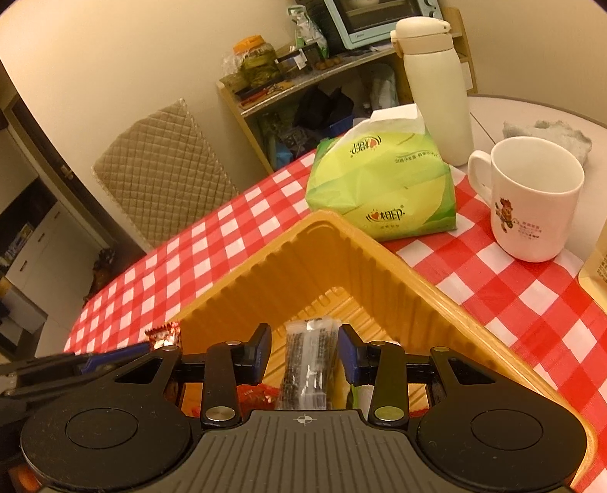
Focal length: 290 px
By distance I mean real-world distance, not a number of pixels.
The distance separating the spot at pixel (451, 95) and the spot at pixel (202, 201) is roughly 95.4 centimetres.
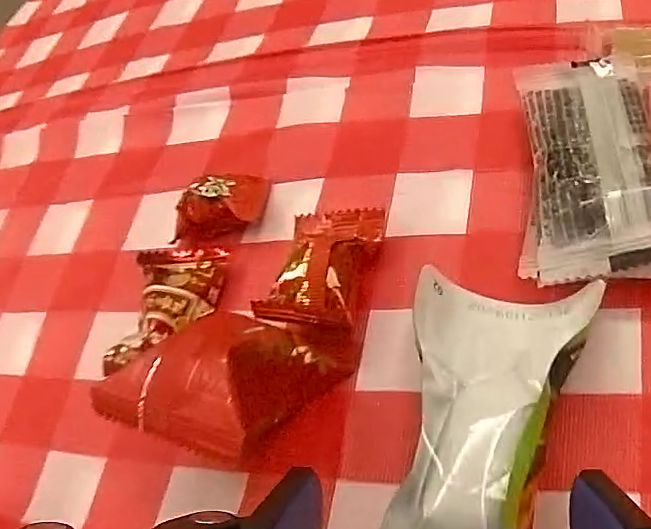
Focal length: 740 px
The distance separating the spot at pixel (32, 213) and the spot at pixel (647, 468) is roughly 28.2 centimetres.
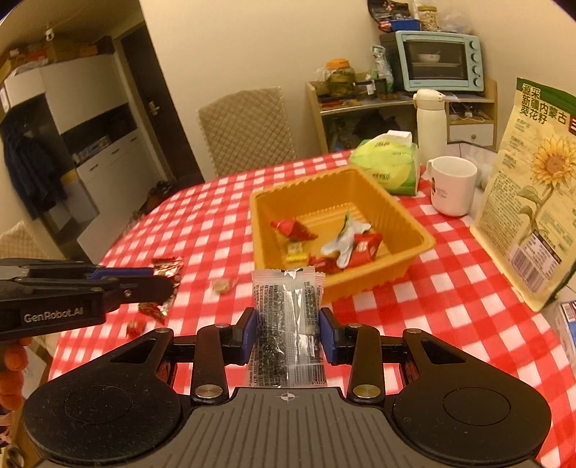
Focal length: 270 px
The distance separating the spot at pixel (265, 97) and the spot at pixel (109, 93) is roughly 233.7 centimetres.
